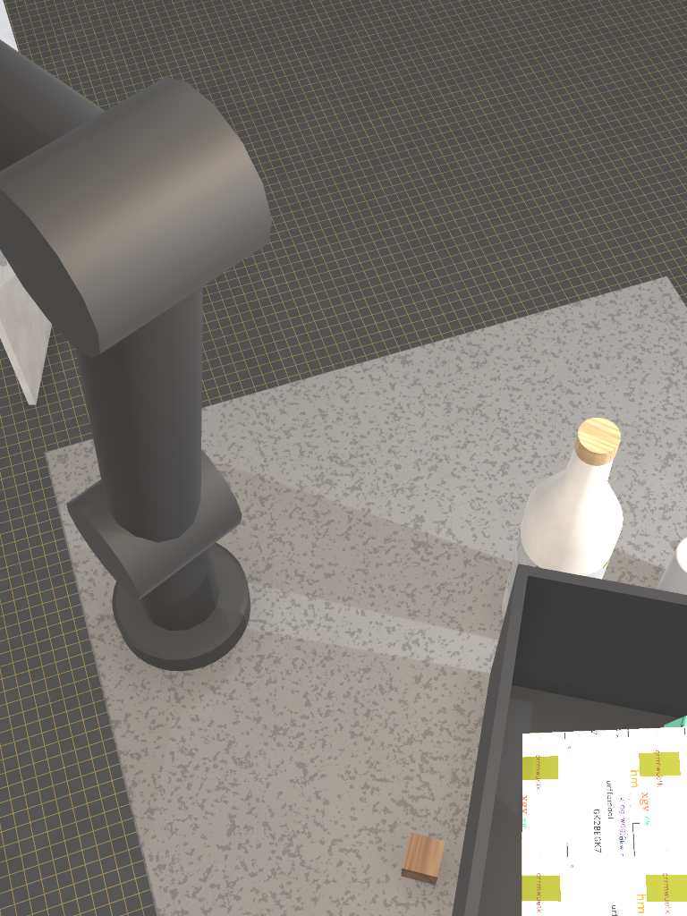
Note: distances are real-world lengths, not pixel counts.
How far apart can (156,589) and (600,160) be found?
192.2 cm

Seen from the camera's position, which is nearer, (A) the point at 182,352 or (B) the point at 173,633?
(A) the point at 182,352

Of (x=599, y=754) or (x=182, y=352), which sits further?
(x=599, y=754)

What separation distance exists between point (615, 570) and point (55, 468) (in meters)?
0.555

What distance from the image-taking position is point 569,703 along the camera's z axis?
3.405 ft

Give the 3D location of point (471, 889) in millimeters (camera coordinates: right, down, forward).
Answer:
(82, 274, 749)

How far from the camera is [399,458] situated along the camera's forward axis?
1.176 m

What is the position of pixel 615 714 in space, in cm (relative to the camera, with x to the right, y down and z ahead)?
(23.8, 22.4, 103.2)

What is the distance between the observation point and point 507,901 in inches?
37.48

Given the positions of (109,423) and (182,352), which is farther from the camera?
(109,423)

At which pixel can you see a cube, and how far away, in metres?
(422,858), 0.945 metres

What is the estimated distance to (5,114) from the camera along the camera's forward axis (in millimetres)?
575

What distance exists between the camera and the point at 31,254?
1.766 feet

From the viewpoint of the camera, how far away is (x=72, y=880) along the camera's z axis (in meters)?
1.804

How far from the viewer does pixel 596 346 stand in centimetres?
124.5

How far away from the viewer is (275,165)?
258.8 cm

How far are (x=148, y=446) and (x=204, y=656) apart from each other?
1.193 feet

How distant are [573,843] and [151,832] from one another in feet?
1.201
